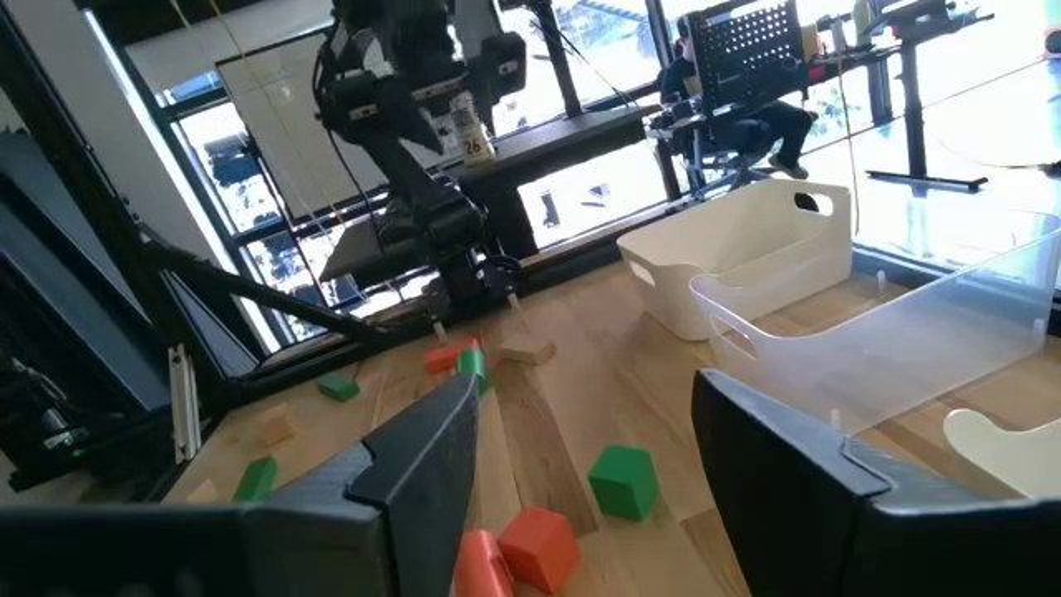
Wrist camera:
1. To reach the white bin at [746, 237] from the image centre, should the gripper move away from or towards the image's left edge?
away from
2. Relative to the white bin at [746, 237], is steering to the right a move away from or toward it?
toward
